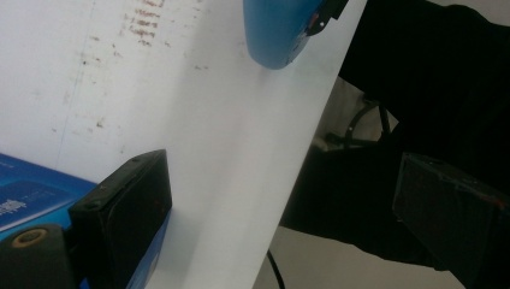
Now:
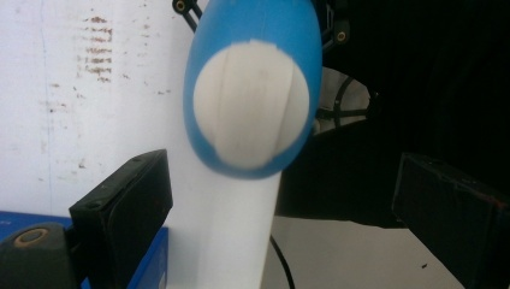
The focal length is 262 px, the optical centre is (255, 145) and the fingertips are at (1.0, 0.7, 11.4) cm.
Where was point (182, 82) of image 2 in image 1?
[222, 62]
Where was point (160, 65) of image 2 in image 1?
[204, 40]
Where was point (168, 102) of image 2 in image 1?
[203, 79]
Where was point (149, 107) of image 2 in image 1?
[183, 80]
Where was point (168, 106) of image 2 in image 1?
[202, 83]
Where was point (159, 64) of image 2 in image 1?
[203, 39]
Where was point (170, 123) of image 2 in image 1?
[200, 99]
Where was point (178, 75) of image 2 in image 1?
[220, 53]
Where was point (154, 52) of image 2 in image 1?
[201, 26]
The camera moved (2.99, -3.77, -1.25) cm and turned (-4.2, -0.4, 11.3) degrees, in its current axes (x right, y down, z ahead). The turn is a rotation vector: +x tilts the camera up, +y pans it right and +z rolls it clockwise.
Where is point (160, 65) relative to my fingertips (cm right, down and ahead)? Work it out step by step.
Same point in image 1: (204, 40)
Lens distortion: small
With the camera's turn undone = (204, 40) rotated by (4.2, 0.4, -11.3) degrees = (182, 30)
Parallax in y = 30 - 65 = -35 px
Pixels from centre = 30 - 145 = -115 px
Depth = (focal length * move down - pixels from centre * move ahead) / parallax = (262 * (-3.77) - (-115) * (-1.25)) / (-35) = (-987.74 - 143.75) / (-35) = -1131.49 / (-35) = 32.3 cm
Right of the camera = (x - centre x) * depth / focal length = (160 - 255) * 32.3 / 262 = -11.7 cm
Down from the camera = (y - centre y) * depth / focal length = (65 - 145) * 32.3 / 262 = -9.9 cm
From the fingertips = (right, down, depth) - fingertips = (-11.7, -9.9, 32.3) - (1.0, 0.7, 11.4) = (-12.7, -10.6, 20.9) cm
Would closing now pinch that exact spot? no
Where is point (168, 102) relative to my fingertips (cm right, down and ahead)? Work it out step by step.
Same point in image 1: (203, 79)
Lens distortion: small
With the camera's turn undone = (203, 79) rotated by (4.2, 0.4, -11.3) degrees = (190, 70)
Parallax in y = 70 - 102 = -32 px
Pixels from centre = 70 - 145 = -75 px
Depth = (focal length * move down - pixels from centre * move ahead) / parallax = (262 * (-3.77) - (-75) * (-1.25)) / (-32) = (-987.74 - 93.75) / (-32) = -1081.49 / (-32) = 33.8 cm
Right of the camera = (x - centre x) * depth / focal length = (168 - 255) * 33.8 / 262 = -11.2 cm
Down from the camera = (y - centre y) * depth / focal length = (102 - 145) * 33.8 / 262 = -5.5 cm
From the fingertips = (right, down, depth) - fingertips = (-11.2, -5.5, 33.8) - (1.0, 0.7, 11.4) = (-12.2, -6.2, 22.4) cm
Would closing now pinch that exact spot? no
